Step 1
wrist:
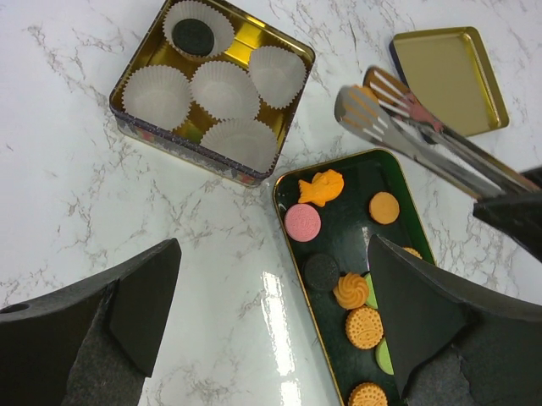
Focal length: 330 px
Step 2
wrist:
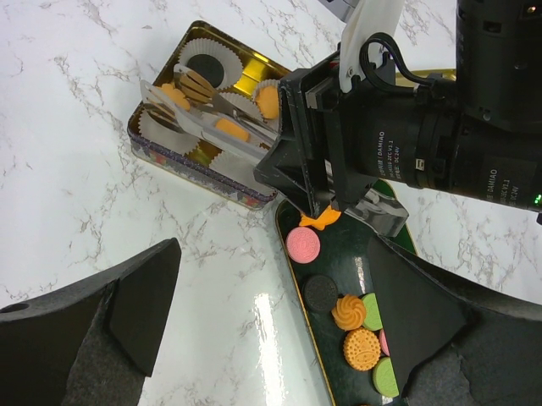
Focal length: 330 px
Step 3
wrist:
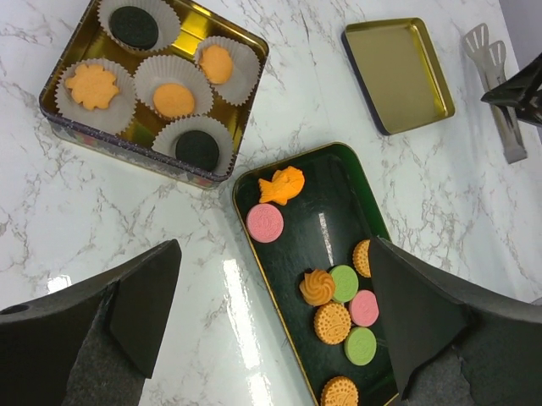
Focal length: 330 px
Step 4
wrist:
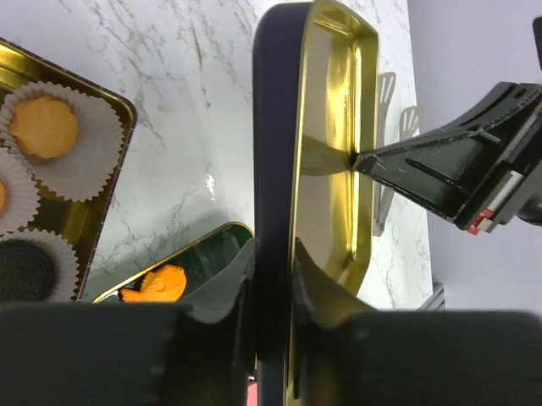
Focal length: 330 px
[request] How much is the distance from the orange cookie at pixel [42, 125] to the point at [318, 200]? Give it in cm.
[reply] roughly 19.3 cm
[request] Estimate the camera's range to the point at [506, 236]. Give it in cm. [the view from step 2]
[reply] roughly 54.0 cm
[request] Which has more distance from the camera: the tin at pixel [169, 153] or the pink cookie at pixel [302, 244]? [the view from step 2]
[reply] the pink cookie
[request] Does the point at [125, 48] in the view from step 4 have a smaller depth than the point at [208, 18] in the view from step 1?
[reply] yes
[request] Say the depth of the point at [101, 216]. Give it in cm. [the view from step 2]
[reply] roughly 34.8 cm
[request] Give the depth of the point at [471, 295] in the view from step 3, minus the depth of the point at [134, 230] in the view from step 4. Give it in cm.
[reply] -21.3 cm
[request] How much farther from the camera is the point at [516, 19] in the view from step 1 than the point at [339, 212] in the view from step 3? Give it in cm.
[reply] 16.9 cm
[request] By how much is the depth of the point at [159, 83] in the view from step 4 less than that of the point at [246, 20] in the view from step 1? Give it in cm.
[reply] 6.9 cm
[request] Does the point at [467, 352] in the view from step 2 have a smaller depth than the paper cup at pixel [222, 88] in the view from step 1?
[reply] yes
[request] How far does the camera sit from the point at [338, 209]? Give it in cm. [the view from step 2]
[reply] roughly 22.6 cm
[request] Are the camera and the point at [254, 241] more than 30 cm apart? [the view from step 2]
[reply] yes
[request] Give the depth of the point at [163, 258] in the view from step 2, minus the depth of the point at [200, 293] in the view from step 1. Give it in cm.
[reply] -21.9 cm
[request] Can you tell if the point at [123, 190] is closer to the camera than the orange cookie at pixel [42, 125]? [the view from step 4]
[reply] no
